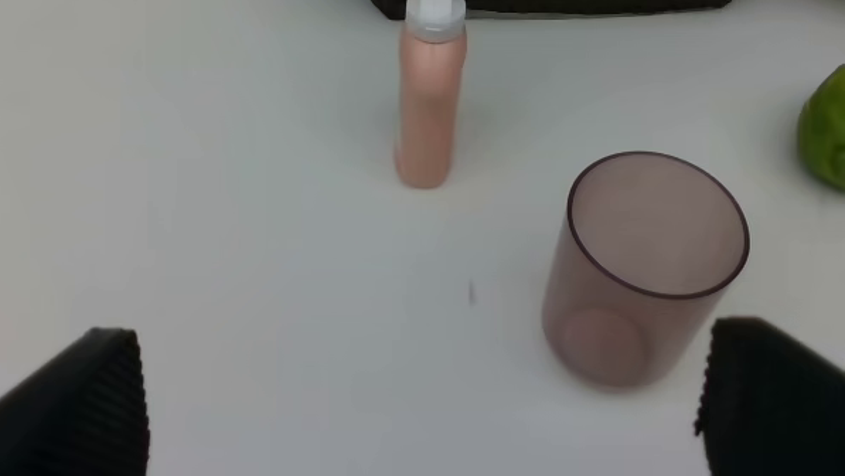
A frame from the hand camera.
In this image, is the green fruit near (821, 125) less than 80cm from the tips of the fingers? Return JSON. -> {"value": true}
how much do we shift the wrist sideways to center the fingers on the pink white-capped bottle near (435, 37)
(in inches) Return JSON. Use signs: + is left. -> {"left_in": -0.6}
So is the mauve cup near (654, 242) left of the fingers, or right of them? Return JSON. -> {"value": "right"}
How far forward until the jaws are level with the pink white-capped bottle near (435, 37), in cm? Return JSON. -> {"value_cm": 28.2}
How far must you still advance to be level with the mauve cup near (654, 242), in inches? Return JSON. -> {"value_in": 9.5}
